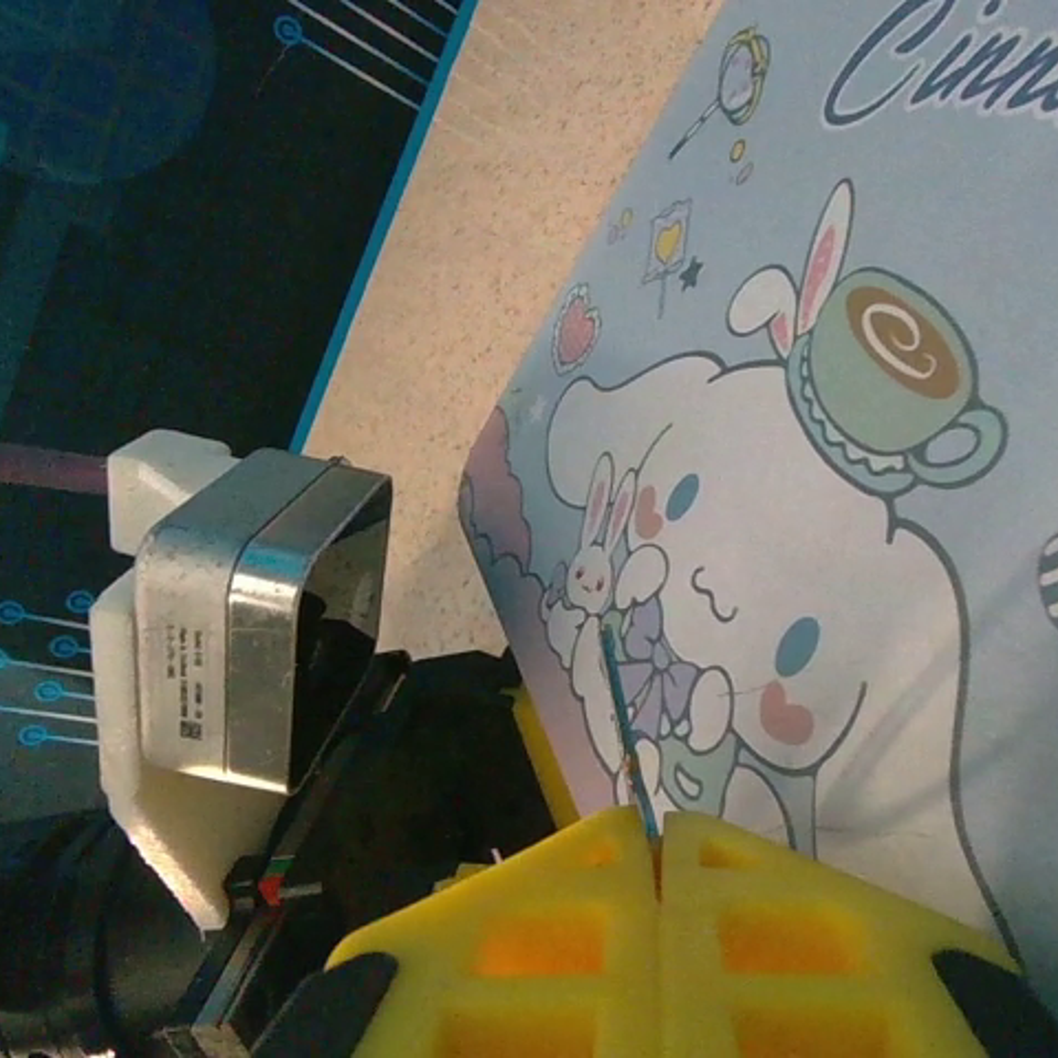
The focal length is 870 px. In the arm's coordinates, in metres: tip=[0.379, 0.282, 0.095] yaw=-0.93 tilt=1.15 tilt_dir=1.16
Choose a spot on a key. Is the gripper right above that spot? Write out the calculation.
Key: pixel (622, 717)
Going straight down, the gripper lands at: (753, 866)
Gap right in the picture ≈ -0.025 m
Gap up in the picture ≈ 0.023 m
Picture right, in the arm's axes = (cos(yaw), sin(yaw)) = (cos(-0.93), sin(-0.93)) = (0.598, -0.802)
Picture up, in the arm's axes = (-sin(yaw), cos(yaw)) = (0.802, 0.598)
Move = gap right · picture right + gap up · picture up = -0.025 · (0.598, -0.802) + 0.023 · (0.802, 0.598) = (0.003, 0.034) m
Goal = tip + move = (0.379, 0.282) + (0.003, 0.034) = (0.382, 0.316) m
Distance to move = √(0.003² + 0.034²) = 0.034 m
Lined up (within 0.02 m)? 0.034 ≥ 0.02, so no
